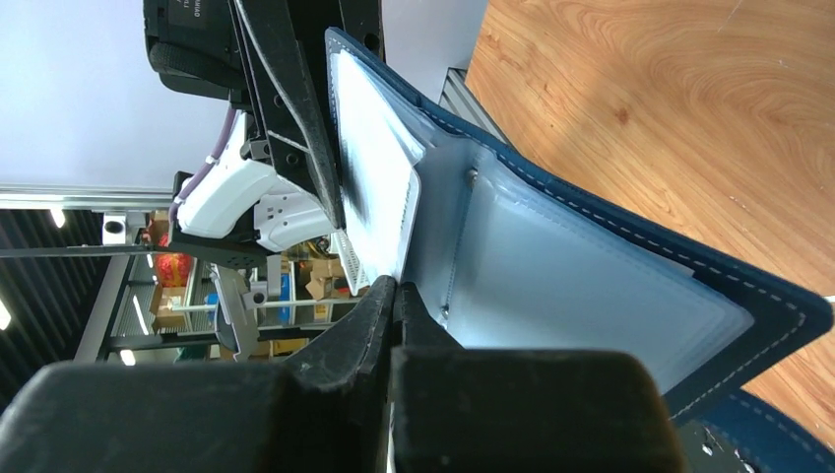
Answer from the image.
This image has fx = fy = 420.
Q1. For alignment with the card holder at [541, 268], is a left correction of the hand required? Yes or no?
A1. no

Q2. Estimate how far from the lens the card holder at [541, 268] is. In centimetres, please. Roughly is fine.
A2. 11

